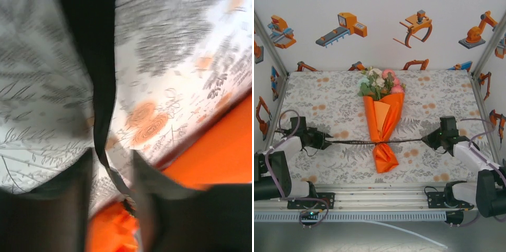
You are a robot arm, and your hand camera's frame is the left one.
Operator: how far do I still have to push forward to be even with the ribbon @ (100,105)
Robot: 0.8 centimetres more.
